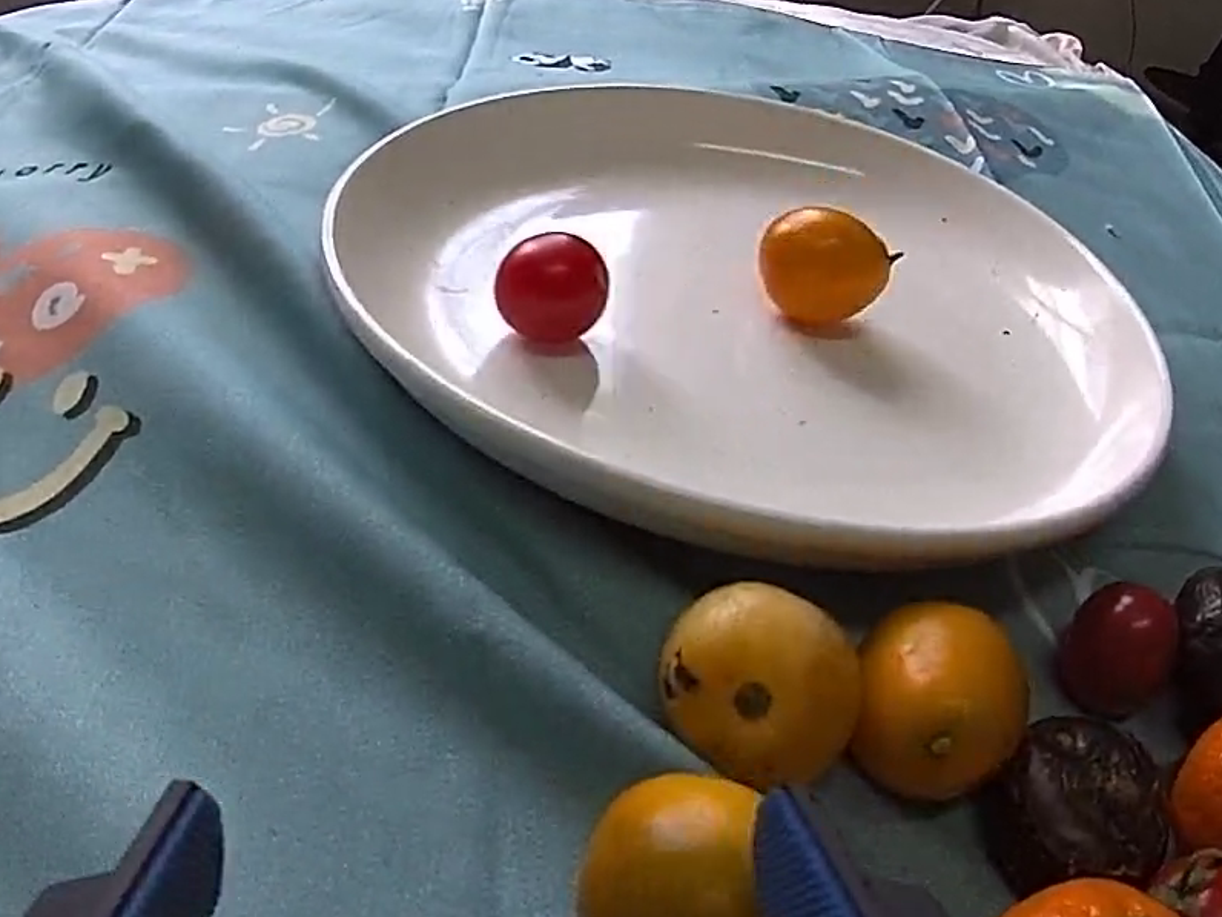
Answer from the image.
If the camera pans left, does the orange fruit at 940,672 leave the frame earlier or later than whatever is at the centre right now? earlier
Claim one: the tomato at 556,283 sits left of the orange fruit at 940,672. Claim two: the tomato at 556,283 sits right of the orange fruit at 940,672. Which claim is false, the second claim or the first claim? the second claim
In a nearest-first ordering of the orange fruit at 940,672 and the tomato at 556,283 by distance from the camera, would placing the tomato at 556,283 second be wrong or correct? correct
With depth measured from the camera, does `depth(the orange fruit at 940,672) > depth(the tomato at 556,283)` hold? no
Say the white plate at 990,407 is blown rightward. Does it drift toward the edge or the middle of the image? the edge
